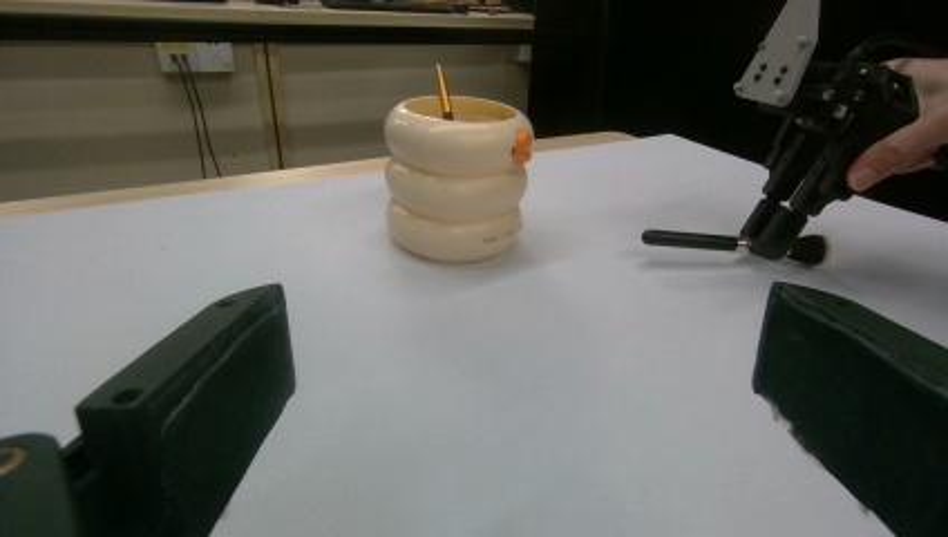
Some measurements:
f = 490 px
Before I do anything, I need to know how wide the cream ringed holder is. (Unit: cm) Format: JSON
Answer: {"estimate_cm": 9.5}
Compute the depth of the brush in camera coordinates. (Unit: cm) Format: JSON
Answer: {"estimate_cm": 36.0}
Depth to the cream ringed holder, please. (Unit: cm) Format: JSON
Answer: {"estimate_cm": 31.1}
